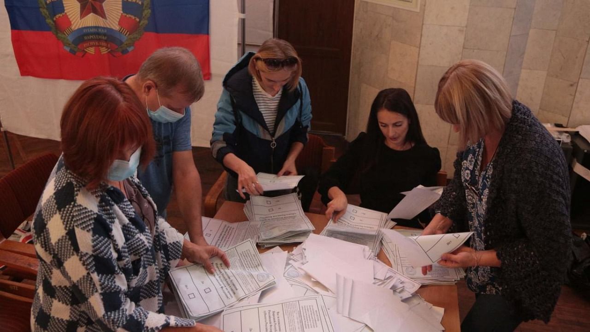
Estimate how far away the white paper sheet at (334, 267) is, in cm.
176.0
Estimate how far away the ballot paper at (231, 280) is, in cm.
162.5
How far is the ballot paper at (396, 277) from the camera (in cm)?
172.9
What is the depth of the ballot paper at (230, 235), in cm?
201.4
